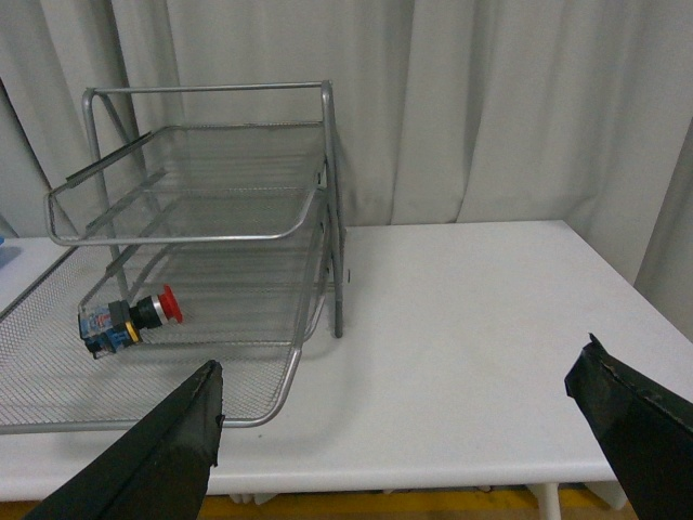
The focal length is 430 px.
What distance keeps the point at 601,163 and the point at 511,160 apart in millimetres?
142

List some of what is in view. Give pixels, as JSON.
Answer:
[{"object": "rack", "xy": [314, 205]}]

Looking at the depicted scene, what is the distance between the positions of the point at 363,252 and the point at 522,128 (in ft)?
0.986

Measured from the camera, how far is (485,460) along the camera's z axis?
0.361m

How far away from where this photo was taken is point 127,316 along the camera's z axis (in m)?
0.371

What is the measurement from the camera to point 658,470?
76mm

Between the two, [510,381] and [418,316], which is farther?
[418,316]

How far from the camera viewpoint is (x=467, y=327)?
1.690 ft

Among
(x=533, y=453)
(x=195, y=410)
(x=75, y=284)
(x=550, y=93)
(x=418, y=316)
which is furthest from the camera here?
(x=550, y=93)

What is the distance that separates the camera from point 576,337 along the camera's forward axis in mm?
495

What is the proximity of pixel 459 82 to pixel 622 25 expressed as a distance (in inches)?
8.57

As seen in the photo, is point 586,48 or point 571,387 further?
point 586,48

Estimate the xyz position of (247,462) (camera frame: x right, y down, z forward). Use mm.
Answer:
(-84, 167, 364)

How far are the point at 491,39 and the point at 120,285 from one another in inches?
22.25

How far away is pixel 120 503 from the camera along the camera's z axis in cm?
6.3

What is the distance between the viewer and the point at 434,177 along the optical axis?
2.249ft

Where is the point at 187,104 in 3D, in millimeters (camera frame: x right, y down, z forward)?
(-226, -228, 609)

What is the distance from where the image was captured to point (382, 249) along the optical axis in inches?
26.62
